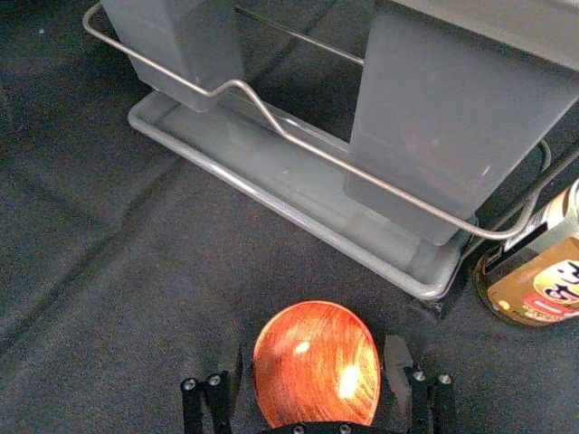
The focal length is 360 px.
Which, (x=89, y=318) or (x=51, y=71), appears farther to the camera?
(x=51, y=71)

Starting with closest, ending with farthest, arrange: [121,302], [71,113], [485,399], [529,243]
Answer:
[529,243]
[485,399]
[121,302]
[71,113]

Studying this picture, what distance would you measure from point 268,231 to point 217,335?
69mm

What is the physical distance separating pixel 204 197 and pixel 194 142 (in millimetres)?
40

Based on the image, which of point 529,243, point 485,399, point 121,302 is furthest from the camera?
point 121,302

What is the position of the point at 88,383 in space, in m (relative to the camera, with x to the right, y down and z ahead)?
(-0.108, 0.089, 0.189)

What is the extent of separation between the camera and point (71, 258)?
22.0 cm

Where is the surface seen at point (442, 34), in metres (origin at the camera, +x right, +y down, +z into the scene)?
(0.041, -0.049, 0.094)

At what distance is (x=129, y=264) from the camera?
0.218 meters

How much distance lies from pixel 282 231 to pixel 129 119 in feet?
0.434

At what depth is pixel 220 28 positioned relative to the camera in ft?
0.607

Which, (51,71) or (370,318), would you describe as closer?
(370,318)

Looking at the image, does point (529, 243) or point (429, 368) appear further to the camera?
point (429, 368)

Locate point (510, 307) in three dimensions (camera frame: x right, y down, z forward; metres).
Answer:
(0.114, 0.046, 0.182)

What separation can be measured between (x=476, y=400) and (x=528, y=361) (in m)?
0.037

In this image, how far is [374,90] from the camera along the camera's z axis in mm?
123

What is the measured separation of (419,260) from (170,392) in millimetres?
155

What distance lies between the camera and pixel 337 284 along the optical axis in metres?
0.212

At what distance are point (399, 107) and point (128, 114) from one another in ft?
0.646

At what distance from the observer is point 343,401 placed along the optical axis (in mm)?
175

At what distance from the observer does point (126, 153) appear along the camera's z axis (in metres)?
0.255

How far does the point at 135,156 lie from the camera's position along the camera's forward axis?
0.253m

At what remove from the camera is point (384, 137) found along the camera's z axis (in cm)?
13.9
